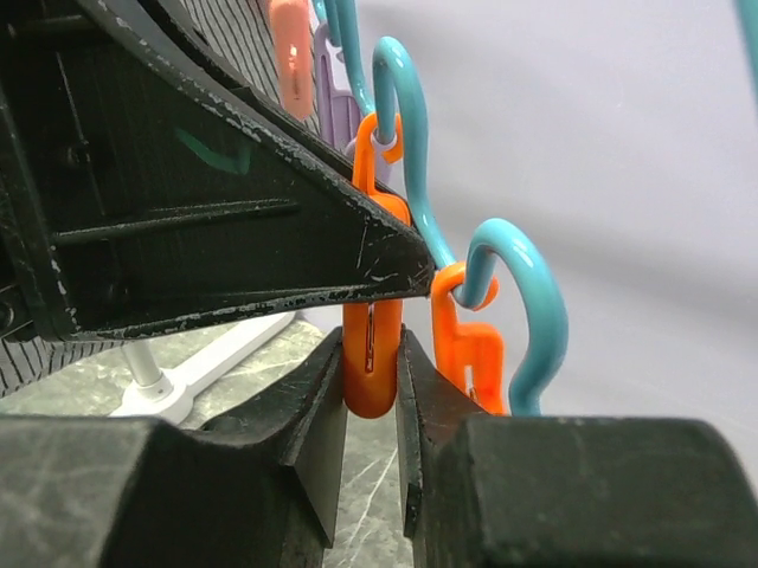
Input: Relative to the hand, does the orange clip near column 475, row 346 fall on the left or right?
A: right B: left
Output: A
